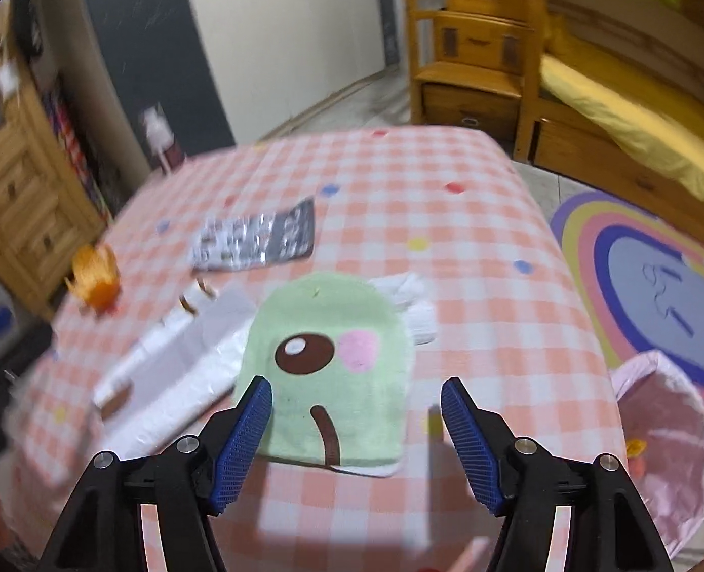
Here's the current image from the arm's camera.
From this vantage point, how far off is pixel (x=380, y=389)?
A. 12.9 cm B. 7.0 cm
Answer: A
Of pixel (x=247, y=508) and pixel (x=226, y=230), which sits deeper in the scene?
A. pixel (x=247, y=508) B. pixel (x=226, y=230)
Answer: B
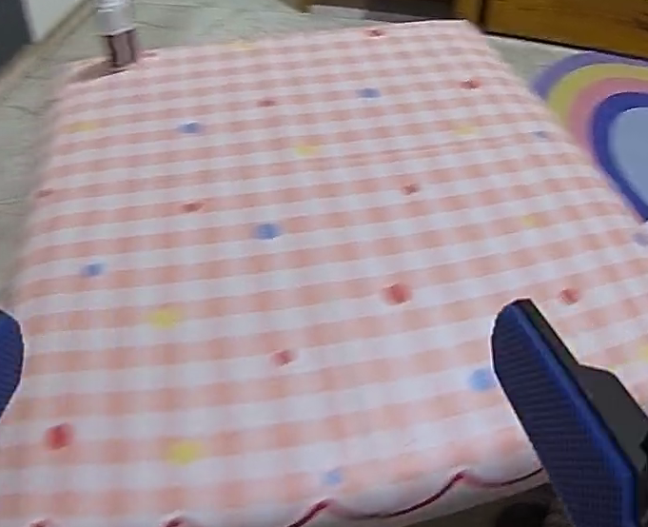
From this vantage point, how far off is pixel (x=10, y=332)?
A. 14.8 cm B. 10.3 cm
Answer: B
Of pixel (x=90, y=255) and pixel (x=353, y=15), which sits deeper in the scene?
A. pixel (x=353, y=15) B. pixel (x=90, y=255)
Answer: A
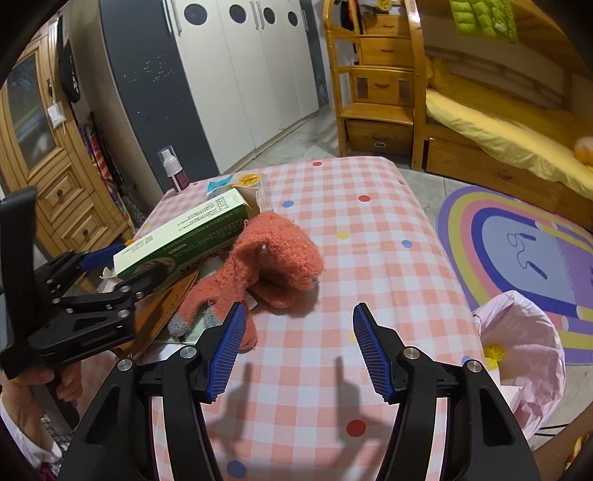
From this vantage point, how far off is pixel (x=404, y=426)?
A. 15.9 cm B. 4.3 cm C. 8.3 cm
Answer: B
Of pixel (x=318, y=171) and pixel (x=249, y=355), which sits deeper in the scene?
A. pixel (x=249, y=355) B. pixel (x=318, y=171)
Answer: B
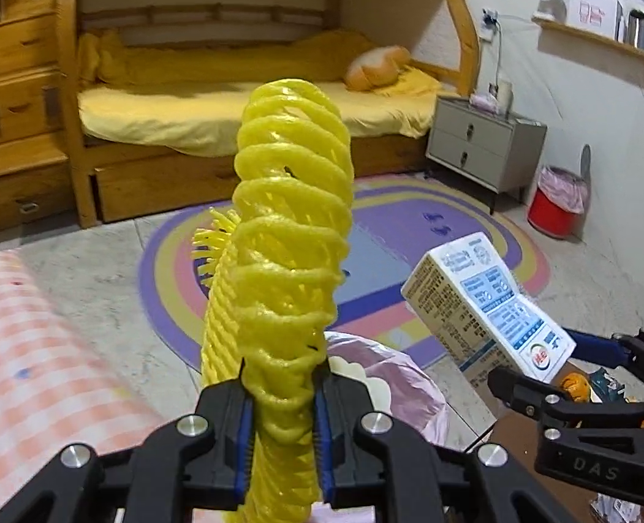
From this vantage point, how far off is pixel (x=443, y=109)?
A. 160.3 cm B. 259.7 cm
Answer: A
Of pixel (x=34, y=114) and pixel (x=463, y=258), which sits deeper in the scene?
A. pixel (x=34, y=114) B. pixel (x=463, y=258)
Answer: A
